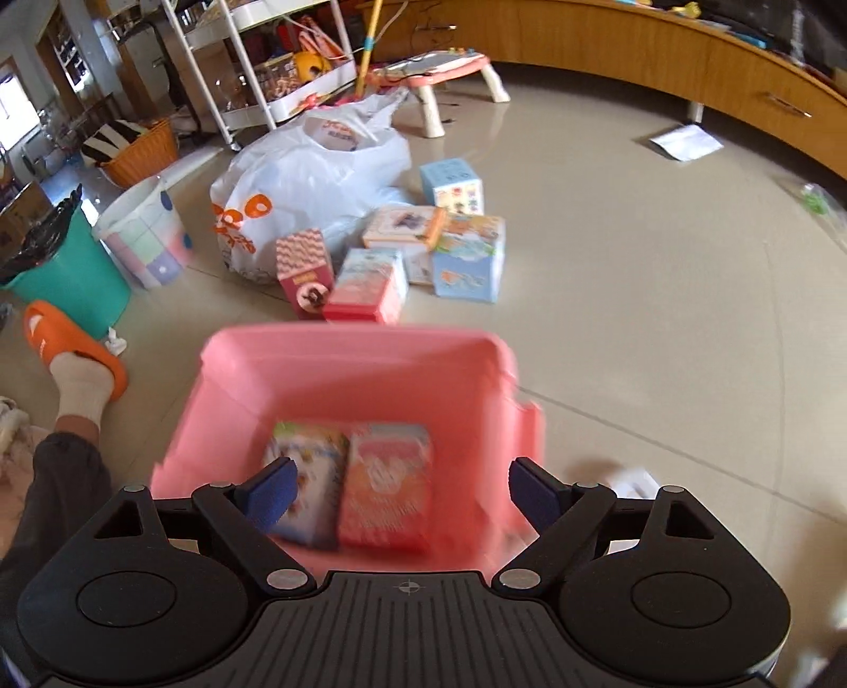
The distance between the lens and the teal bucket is 0.537 m.
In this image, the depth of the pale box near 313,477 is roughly 0.356 m.
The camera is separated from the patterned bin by 0.594 m.
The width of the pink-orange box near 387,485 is 0.078 m.
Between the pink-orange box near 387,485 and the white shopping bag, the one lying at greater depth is the white shopping bag.
